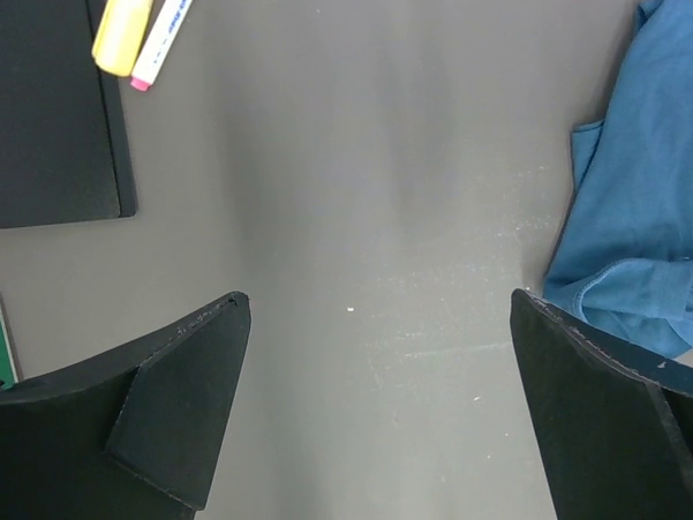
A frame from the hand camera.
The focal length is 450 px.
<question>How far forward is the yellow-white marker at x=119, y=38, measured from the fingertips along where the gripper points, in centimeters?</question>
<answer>18.9 cm</answer>
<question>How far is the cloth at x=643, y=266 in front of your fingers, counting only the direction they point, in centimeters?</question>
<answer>9.6 cm</answer>
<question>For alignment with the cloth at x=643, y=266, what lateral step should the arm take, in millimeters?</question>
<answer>173 mm to the right</answer>
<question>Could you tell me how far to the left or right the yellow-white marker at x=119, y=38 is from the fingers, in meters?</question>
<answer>0.159 m to the left</answer>
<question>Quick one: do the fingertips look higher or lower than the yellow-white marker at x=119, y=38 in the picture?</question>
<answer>lower</answer>
